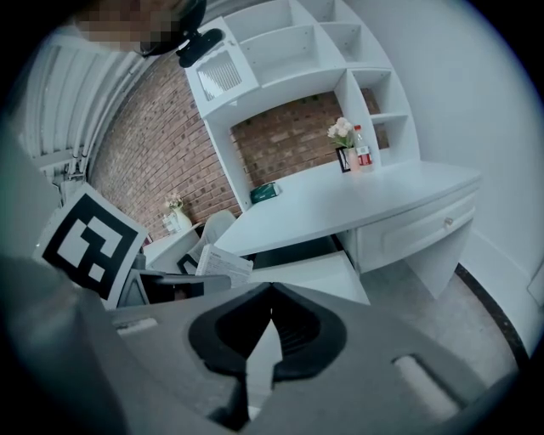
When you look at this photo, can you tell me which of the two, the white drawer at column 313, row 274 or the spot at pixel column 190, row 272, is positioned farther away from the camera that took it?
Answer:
the spot at pixel column 190, row 272
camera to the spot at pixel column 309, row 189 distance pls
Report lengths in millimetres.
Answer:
608mm
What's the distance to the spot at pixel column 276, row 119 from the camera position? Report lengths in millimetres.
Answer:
714mm
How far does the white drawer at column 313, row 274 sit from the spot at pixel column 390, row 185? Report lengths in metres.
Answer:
0.360m
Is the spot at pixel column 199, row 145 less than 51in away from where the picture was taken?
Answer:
yes
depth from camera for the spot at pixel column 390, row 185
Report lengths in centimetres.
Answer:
30.6cm
